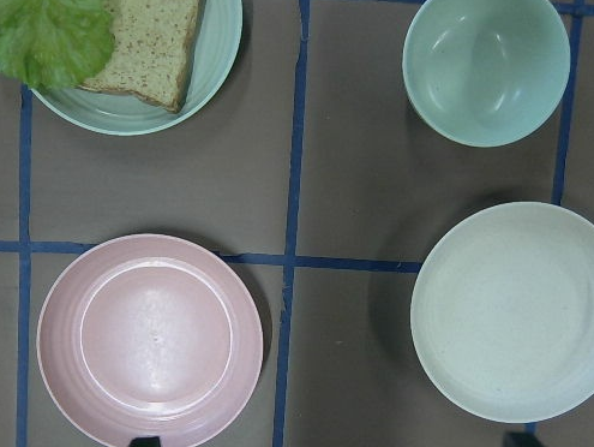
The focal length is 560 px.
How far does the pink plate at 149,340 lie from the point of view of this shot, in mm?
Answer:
514 mm.
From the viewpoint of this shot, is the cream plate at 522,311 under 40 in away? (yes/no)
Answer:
Yes.
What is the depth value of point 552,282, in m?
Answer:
0.518 m.
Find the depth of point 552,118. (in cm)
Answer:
51.6 cm.
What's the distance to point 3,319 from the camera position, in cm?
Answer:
50.9 cm.
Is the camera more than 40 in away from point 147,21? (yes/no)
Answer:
No.
